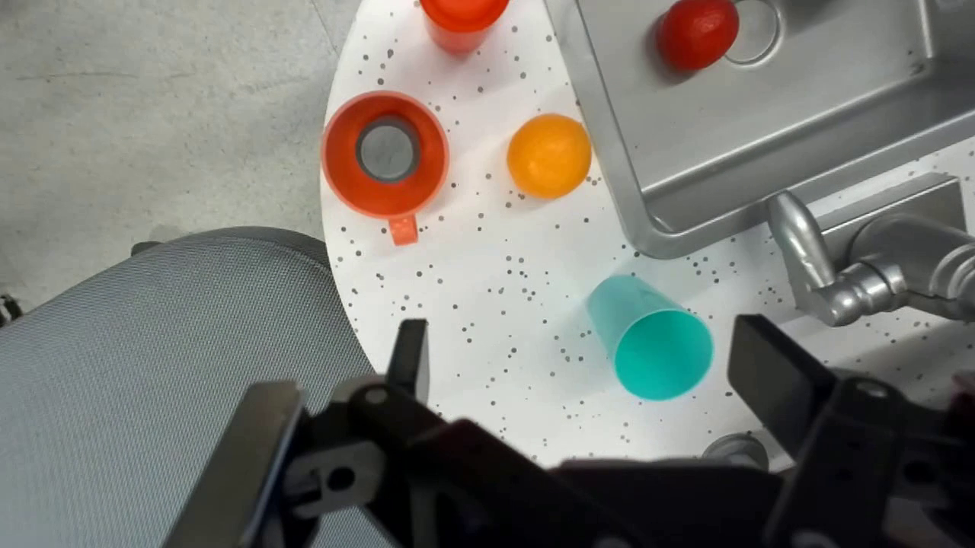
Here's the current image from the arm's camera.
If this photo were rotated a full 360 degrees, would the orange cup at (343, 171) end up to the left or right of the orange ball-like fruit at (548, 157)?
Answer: left
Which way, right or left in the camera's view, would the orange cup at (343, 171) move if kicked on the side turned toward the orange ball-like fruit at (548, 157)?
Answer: left
